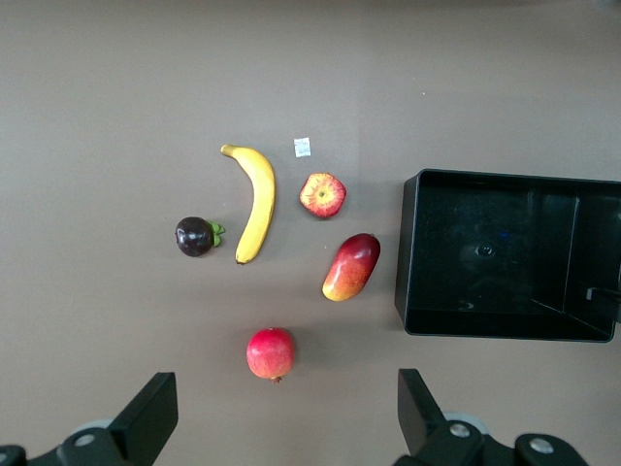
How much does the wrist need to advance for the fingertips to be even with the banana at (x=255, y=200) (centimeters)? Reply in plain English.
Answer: In the pointing direction, the distance still to close between the jaws and the banana at (x=255, y=200) is 43.1 cm.
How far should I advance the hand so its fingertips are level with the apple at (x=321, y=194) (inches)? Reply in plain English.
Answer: The axial distance from the jaws to the apple at (x=321, y=194) is 16.0 in.
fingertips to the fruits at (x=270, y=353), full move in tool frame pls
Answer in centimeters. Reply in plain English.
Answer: The hand-frame displacement from the fingertips to the fruits at (x=270, y=353) is 5.7 cm left, 15.5 cm down and 40.6 cm forward.
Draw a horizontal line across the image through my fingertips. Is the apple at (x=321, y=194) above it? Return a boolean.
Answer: True.
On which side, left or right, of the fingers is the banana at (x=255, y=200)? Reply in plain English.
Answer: For alignment with the banana at (x=255, y=200), the direction of travel is left.
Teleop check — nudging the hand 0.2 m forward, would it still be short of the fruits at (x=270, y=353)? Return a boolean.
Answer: true
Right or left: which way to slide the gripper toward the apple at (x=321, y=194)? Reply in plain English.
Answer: To reach the apple at (x=321, y=194), the hand has to go right.
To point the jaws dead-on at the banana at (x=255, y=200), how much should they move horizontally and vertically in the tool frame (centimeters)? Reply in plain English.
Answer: To center the banana at (x=255, y=200) on the tool axis, the gripper moves 8.0 cm left and 8.2 cm up.
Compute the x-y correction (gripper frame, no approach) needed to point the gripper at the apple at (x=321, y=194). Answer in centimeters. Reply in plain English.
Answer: To center the apple at (x=321, y=194) on the tool axis, the gripper moves 2.2 cm right and 9.0 cm up.
